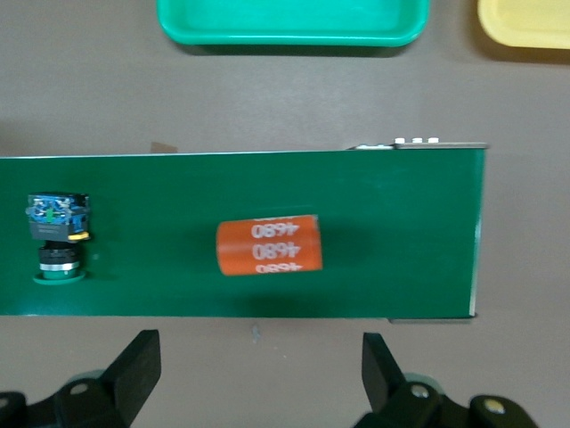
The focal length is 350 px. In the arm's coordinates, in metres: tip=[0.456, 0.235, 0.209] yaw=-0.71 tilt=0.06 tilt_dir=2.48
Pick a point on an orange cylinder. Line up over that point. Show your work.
Orange cylinder: pixel (270, 245)
Where the gripper would land: (280, 274)
Offset right in the image: about -0.007 m
Offset up in the image: about 0.024 m
Image right, in the arm's axes = (cos(yaw), sin(yaw)) = (cos(-0.71), sin(-0.71)) = (0.758, -0.652)
Image up, in the arm's axes = (-sin(yaw), cos(yaw)) = (0.652, 0.758)
Move = offset right * image right + offset up * image up = -0.007 * (0.758, -0.652) + 0.024 * (0.652, 0.758) = (0.010, 0.023) m
Target = tip + move = (0.456, 0.235) + (0.010, 0.023) = (0.466, 0.258) m
Distance to move = sqrt(0.010^2 + 0.023^2) = 0.025 m
Lined up before moving (within 0.02 m)? 0.025 >= 0.02, so no
